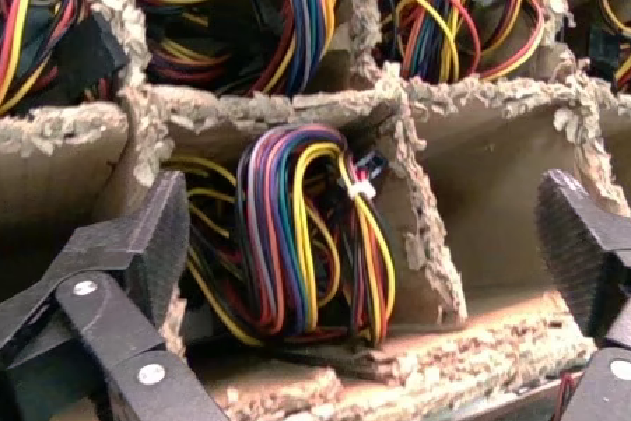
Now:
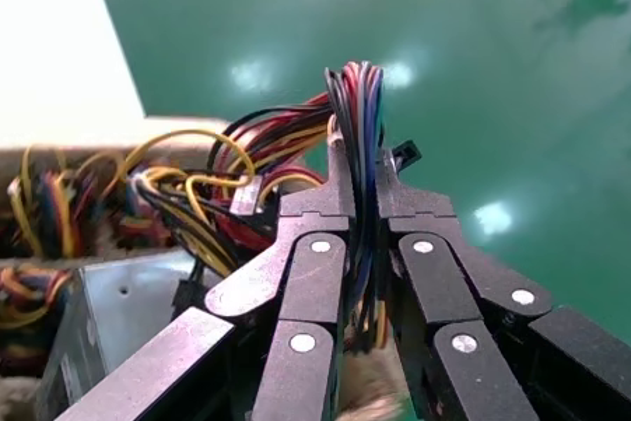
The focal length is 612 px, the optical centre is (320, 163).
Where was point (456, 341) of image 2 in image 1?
on the gripper
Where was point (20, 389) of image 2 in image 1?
[187, 111]
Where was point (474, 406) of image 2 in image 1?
on the gripper
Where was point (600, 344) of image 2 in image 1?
on the gripper
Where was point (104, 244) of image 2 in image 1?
out of view
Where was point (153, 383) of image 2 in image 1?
on the gripper
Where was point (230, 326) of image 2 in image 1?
on the gripper
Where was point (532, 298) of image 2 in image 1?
on the gripper
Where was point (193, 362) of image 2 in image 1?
on the gripper
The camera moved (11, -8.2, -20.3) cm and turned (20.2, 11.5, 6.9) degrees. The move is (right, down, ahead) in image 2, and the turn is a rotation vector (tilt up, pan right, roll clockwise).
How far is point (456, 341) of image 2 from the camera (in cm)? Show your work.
Same point in image 1: it moves with the camera, so can't triangulate
Estimated depth ≈ 8.8 cm
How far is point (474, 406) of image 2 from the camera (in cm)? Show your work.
Same point in image 1: it moves with the camera, so can't triangulate
Estimated depth ≈ 7.7 cm
